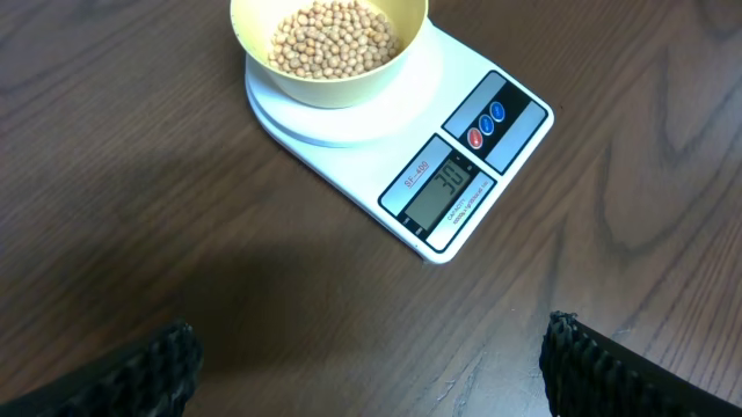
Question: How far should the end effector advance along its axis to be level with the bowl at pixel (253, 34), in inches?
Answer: 8 inches ahead.

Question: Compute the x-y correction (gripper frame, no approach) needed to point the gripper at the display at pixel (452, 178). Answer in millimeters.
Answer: Go 54 millimeters to the right and 22 millimeters down.

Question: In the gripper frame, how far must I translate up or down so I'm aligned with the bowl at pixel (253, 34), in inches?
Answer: In the tool frame, the vertical correction needed to align with the bowl at pixel (253, 34) is 3 inches up.

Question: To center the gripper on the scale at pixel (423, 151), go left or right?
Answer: I'm going with right.

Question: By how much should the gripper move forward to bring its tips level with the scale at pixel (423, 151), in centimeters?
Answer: I'd say 18 centimeters.

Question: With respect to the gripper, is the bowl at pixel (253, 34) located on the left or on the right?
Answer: Going by the photo, left.

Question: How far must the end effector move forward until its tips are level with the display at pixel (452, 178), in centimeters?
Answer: The display at pixel (452, 178) is 17 centimeters ahead.

